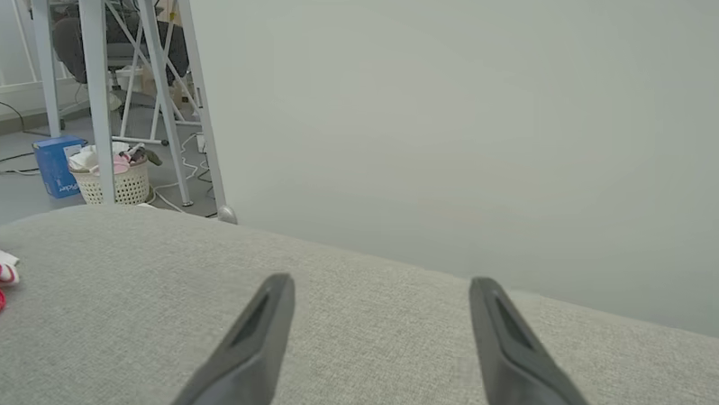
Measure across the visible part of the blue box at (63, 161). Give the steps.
Actual size ≈ 21.4 cm
Opposite edges: (58, 137), (71, 195)
Apparent size = sqrt((71 - 58)^2 + (195 - 137)^2) = 59 px
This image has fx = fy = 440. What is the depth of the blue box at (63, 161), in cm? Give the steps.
Distance from the camera = focal length * actual size / apparent size = 440 * 21.4 / 59 = 159.6 cm
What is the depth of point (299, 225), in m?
0.75
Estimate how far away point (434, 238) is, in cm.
61.5
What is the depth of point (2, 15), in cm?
254.9
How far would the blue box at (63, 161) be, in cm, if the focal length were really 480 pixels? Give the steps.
Distance from the camera = focal length * actual size / apparent size = 480 * 21.4 / 59 = 174.1 cm
